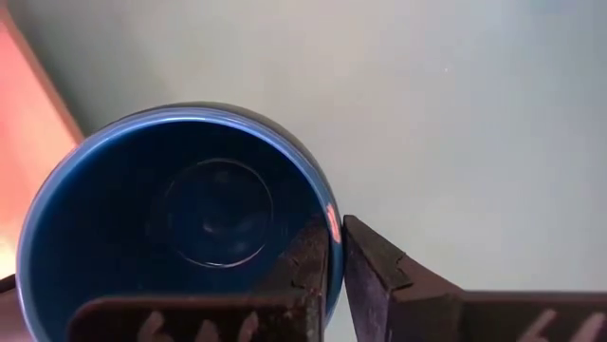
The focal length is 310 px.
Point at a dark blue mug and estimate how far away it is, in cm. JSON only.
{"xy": [172, 208], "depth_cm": 14.1}
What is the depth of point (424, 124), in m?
0.230
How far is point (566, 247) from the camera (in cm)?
22.8
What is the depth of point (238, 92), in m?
0.235
